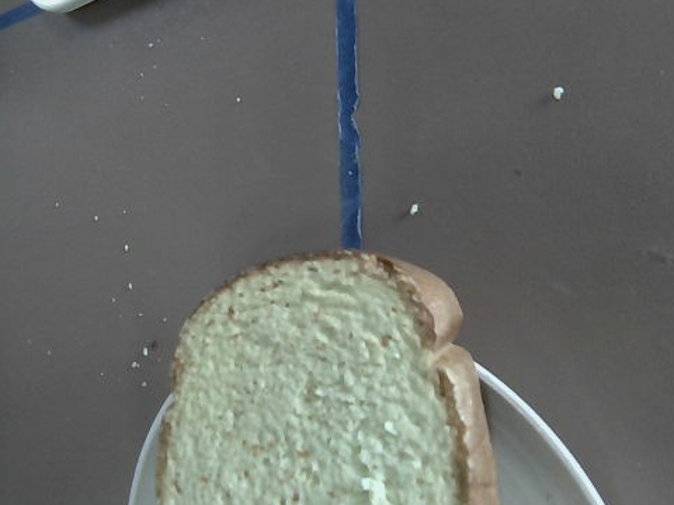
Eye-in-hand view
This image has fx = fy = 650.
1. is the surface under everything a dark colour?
yes, it's dark grey
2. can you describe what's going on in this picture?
a piece of sliced bread with a brown crust sits on a round white dish, on a dark grey surface. a strip of blue tape runs down the surface toward the bread, and small pale crumbs are scattered around. part of a white object peeks in at the top left corner.
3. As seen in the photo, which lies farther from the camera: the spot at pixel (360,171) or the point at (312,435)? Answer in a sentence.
Of the spot at pixel (360,171) and the point at (312,435), the one sitting further away is the spot at pixel (360,171).
